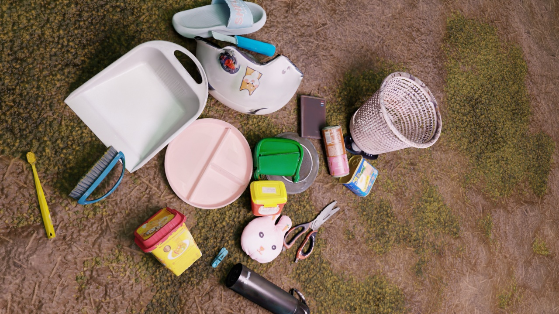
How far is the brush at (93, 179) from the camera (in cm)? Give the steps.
Edge pixels: (123, 153), (78, 203)
True span across the line of sight ≈ 14.8 cm
Span in the image = √((123 − 78)² + (203 − 153)²) = 67 px
Focal length ≈ 400 px
Distance from the camera = focal length × true span / span in the image = 400 × 14.8 / 67 = 88.4 cm
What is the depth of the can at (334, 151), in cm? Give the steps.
Edge pixels: (331, 125), (340, 177)
True span across the line of sight ≈ 15.2 cm
Span in the image = √((340 − 331)² + (177 − 125)²) = 53 px
Distance from the camera = focal length × true span / span in the image = 400 × 15.2 / 53 = 114.7 cm
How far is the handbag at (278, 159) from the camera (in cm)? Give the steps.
Edge pixels: (253, 158), (302, 158)
True span across the line of sight ≈ 13.2 cm
Span in the image = 302 − 253 = 49 px
Distance from the camera = focal length × true span / span in the image = 400 × 13.2 / 49 = 107.8 cm
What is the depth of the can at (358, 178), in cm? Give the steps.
Edge pixels: (366, 160), (351, 191)
True span across the line of sight ≈ 10.3 cm
Span in the image = √((366 − 351)² + (191 − 160)²) = 34 px
Distance from the camera = focal length × true span / span in the image = 400 × 10.3 / 34 = 121.2 cm
